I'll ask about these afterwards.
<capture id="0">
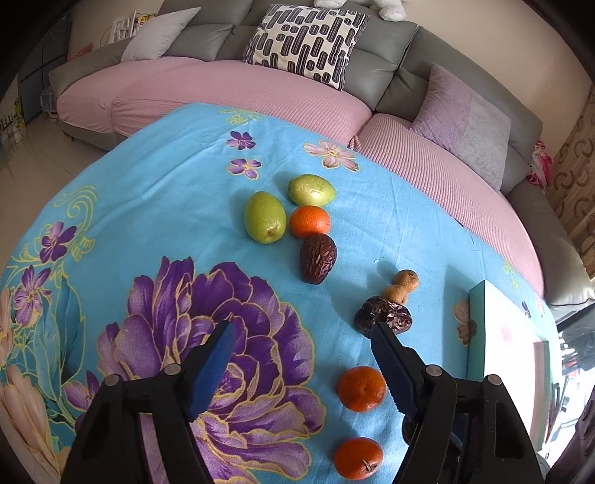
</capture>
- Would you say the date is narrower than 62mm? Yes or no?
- yes
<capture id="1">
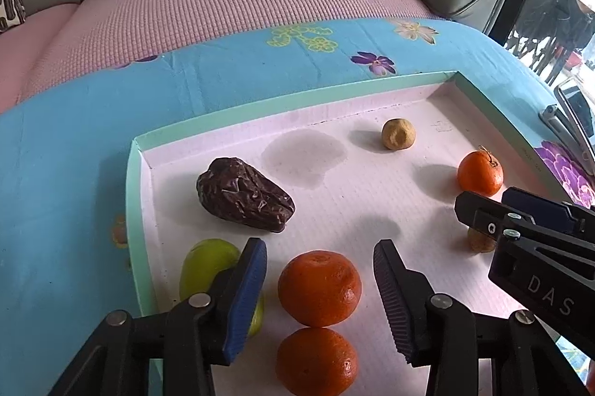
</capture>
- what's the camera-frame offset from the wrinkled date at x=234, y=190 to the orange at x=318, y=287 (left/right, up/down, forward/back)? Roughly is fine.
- right 44mm, down 40mm, back 30mm
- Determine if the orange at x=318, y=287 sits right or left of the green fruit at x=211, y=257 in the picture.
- right
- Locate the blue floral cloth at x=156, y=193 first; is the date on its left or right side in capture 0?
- right
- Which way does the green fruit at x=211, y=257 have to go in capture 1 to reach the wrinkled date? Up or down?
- up
